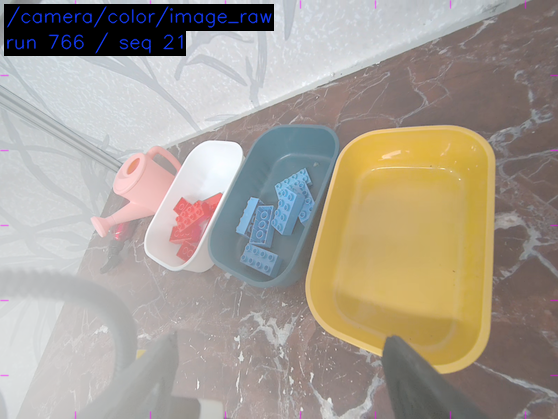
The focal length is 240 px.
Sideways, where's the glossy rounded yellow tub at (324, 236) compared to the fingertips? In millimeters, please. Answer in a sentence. My estimate is 62 mm to the right.
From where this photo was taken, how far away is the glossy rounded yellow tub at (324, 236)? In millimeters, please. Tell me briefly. Looks like 295 mm.
